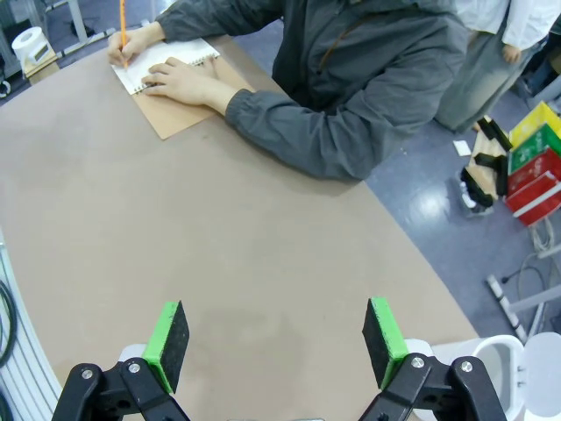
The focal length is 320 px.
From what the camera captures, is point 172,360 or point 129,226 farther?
point 129,226

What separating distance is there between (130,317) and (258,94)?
403 millimetres

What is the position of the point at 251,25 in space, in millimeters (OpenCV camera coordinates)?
(-74, -460, 674)

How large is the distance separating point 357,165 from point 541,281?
212.2cm

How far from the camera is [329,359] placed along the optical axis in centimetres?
41.9

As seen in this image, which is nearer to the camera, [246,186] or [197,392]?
[197,392]

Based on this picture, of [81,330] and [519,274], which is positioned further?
[519,274]

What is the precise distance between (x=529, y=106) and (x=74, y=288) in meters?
3.824

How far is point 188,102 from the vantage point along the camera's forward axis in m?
0.532

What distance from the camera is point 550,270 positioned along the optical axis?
1.706 m

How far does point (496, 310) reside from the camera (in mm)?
1511

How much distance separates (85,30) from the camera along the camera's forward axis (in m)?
1.723

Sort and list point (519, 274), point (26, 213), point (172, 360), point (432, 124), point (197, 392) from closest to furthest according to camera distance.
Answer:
1. point (172, 360)
2. point (197, 392)
3. point (26, 213)
4. point (519, 274)
5. point (432, 124)

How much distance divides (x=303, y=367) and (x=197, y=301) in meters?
0.174

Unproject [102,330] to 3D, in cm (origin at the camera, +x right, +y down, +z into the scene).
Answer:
(-25.2, 16.0, 37.8)

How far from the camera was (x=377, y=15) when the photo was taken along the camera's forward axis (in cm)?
44.6

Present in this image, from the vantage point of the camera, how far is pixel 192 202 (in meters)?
0.479

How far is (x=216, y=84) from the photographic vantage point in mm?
521

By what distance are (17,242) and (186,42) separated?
53.8 cm

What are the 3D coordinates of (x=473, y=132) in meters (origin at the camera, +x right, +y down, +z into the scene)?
(1.446, -0.627, 2.039)

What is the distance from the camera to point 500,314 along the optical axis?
150.8 centimetres

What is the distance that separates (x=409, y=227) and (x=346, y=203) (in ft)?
4.006

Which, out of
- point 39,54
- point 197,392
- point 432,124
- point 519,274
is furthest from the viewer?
point 432,124
